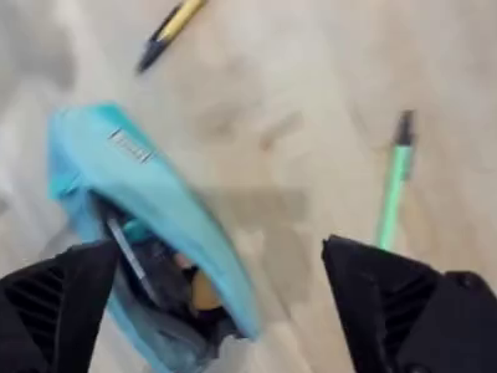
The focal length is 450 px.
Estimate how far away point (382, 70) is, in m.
0.41
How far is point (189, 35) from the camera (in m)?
0.39
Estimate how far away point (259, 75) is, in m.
0.40
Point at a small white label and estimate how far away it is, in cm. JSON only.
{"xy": [141, 154], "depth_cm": 35.3}
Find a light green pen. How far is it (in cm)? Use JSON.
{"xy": [403, 147], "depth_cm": 41.6}
